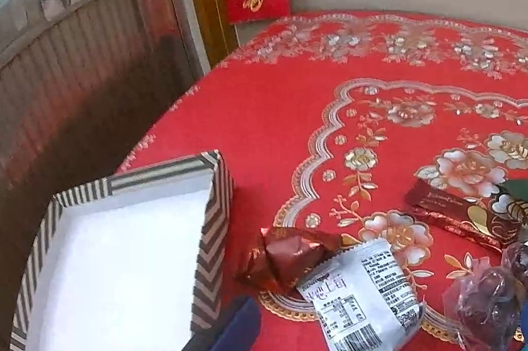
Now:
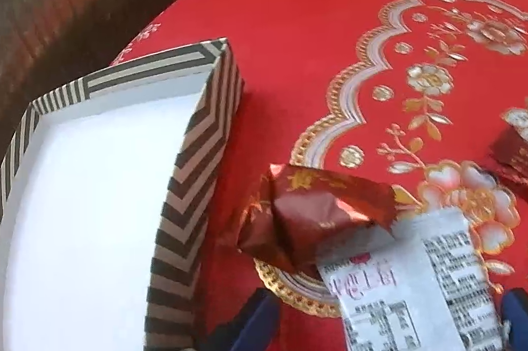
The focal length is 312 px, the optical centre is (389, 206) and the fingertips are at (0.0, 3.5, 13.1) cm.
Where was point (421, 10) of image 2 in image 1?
[352, 106]
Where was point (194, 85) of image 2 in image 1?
[201, 184]
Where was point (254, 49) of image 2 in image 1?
[235, 154]
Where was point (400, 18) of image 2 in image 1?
[336, 116]
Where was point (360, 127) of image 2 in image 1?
[315, 201]
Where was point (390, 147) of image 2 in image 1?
[337, 210]
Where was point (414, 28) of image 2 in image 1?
[347, 122]
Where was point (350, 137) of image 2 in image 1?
[310, 208]
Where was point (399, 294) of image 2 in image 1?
[349, 291]
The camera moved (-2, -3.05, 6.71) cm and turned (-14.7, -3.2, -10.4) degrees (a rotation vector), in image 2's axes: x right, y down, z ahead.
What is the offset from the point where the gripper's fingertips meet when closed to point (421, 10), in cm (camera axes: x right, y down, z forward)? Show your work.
Match in image 1: (352, 106)
Lens distortion: too large to triangulate
Depth by eye ≈ 20.3 cm
Right of the camera ≈ 2.4 cm
Down from the camera ≈ -14.9 cm
Offset = (right, down, depth) - fingertips = (2.4, -14.9, 20.3) - (0.0, 3.5, 13.1) = (2.4, -18.4, 7.2) cm
Between the fingers? no
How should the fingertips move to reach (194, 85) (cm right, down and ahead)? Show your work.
Match in image 1: (201, 184)
Lens distortion: too large to triangulate
Depth by eye ≈ 14.4 cm
Right of the camera ≈ -11.2 cm
Down from the camera ≈ -6.9 cm
Offset = (right, down, depth) - fingertips = (-11.2, -6.9, 14.4) - (0.0, 3.5, 13.1) = (-11.2, -10.4, 1.3) cm
Between the fingers? no
